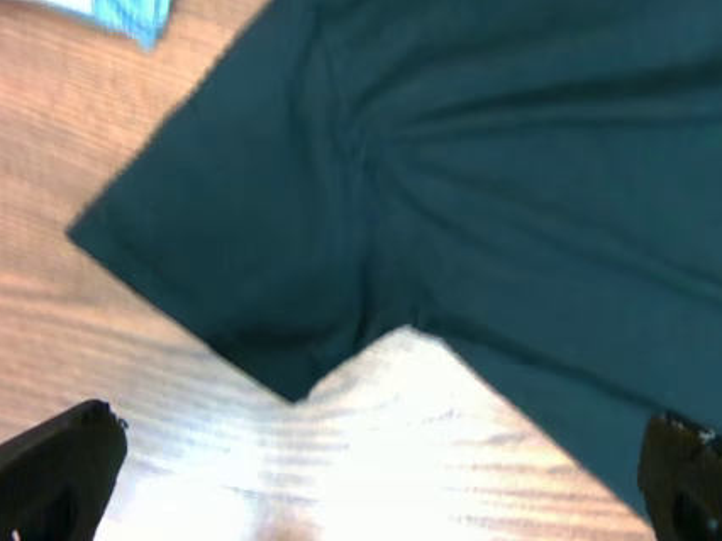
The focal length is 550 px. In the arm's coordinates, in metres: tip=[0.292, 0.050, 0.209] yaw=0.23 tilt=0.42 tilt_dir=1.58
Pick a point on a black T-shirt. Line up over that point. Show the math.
Black T-shirt: at (543, 145)
Spot straight below the gripper: (342, 278)
Error right in the picture ≈ 0.115 m
Error up in the picture ≈ 0.078 m
Picture right, in the arm's axes = (cos(yaw), sin(yaw)) = (cos(0.23), sin(0.23)) = (0.974, 0.228)
Picture up, in the arm's axes = (-sin(yaw), cos(yaw)) = (-0.228, 0.974)
Move = error right · picture right + error up · picture up = 0.115 · (0.974, 0.228) + 0.078 · (-0.228, 0.974) = (0.094, 0.102) m
Target = tip + move = (0.292, 0.050) + (0.094, 0.102) = (0.386, 0.152) m
Distance to move = √(0.094² + 0.102²) = 0.139 m
Lined up before moving (within 0.02 m)? 0.139 ≥ 0.02, so no
